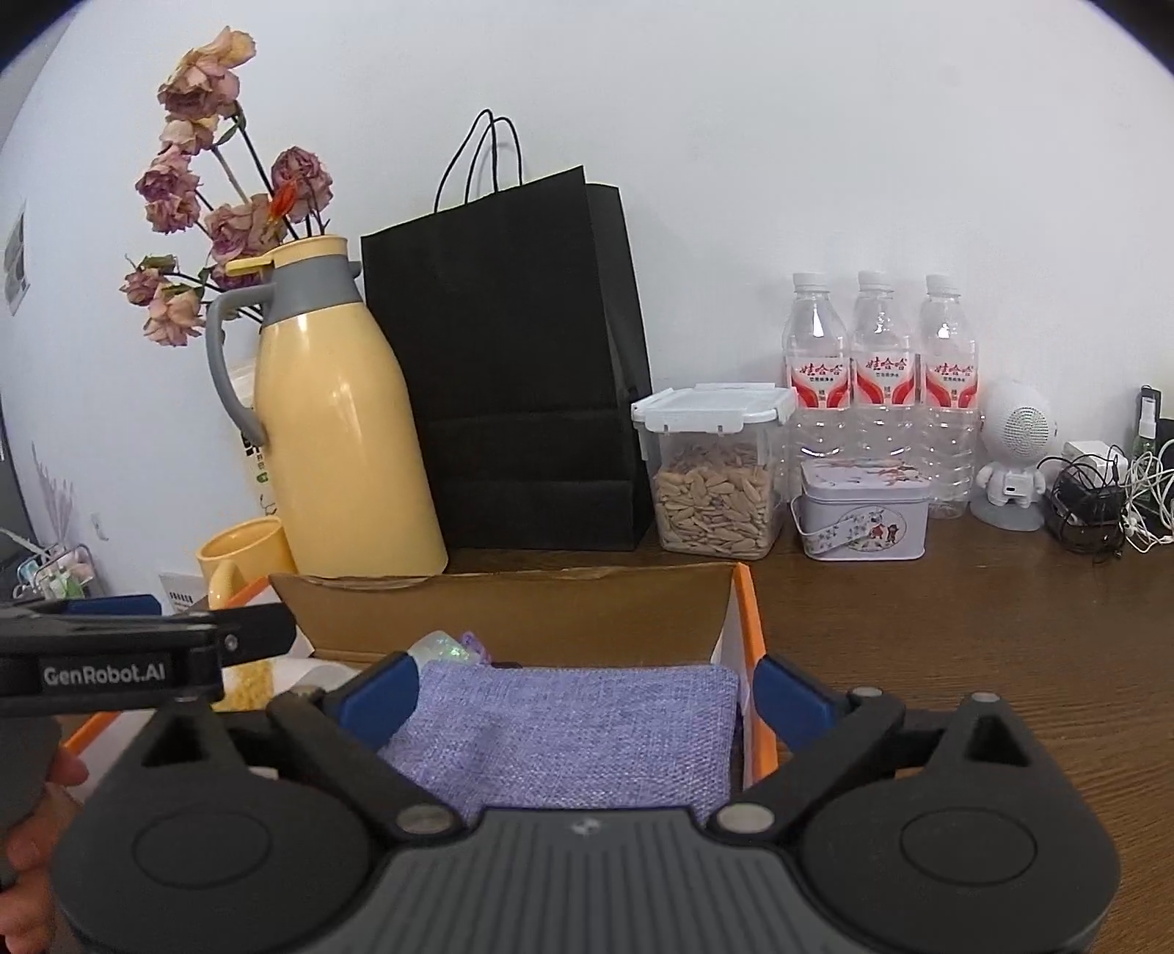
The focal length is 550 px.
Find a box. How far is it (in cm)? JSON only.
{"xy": [711, 442], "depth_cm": 39.7}
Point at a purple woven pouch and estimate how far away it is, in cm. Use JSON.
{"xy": [486, 737], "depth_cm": 19.8}
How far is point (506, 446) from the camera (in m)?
0.482
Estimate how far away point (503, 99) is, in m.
0.439
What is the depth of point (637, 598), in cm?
29.5
